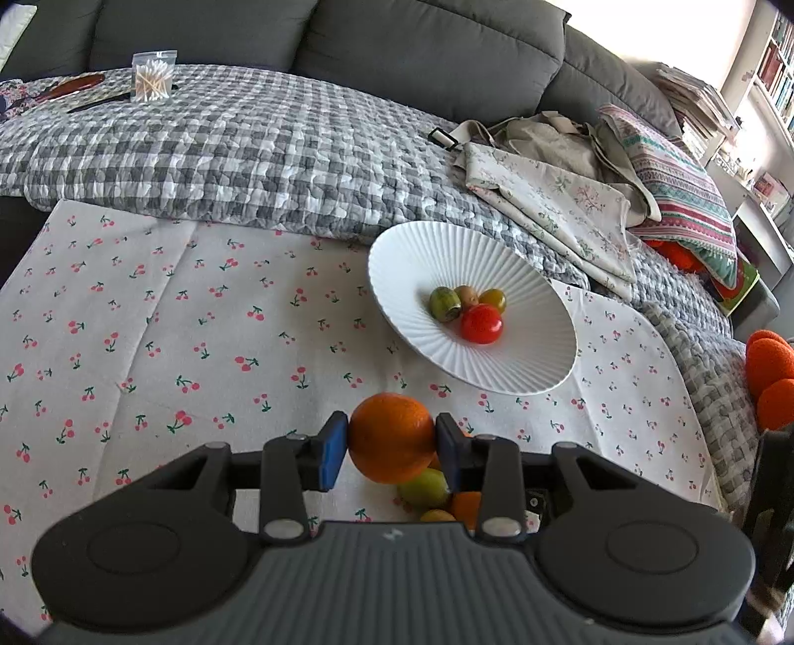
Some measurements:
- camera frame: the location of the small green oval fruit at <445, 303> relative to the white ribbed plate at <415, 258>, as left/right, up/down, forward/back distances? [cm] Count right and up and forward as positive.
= 2.5, -4.7, -3.3
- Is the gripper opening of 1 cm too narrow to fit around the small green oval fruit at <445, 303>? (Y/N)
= Y
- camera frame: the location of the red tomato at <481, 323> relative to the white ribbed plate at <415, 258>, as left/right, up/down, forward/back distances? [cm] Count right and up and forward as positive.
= 5.6, -6.5, -4.0
